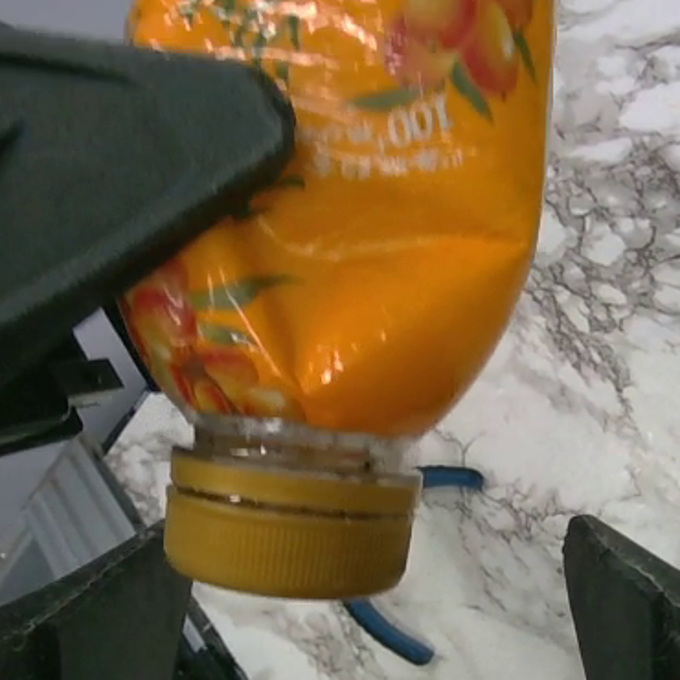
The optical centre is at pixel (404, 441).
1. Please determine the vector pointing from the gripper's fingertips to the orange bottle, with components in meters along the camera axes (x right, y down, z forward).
(-0.004, -0.035, -0.054)
